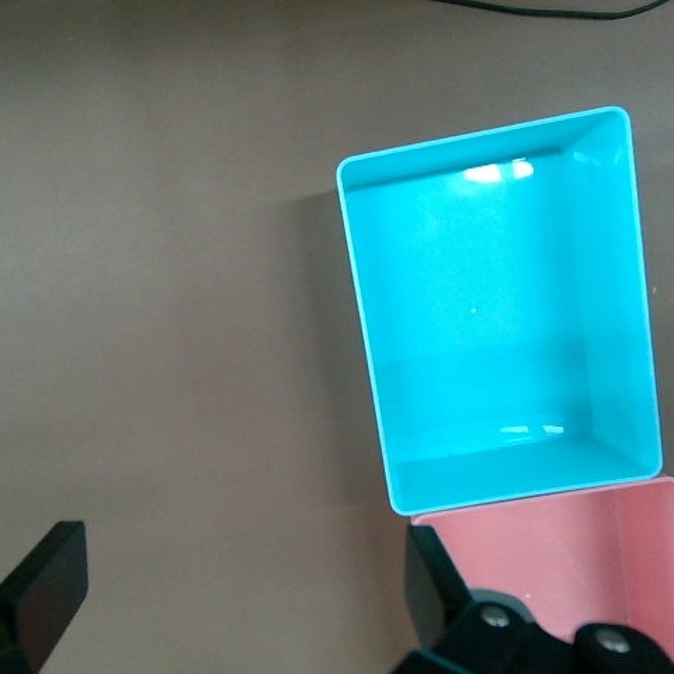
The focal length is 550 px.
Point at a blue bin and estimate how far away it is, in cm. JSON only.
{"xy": [494, 239], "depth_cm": 54.7}
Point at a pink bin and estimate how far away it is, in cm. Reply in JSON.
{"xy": [590, 555], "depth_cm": 58.3}
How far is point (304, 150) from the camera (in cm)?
54.4
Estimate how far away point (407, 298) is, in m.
0.561
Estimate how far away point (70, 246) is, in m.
0.570
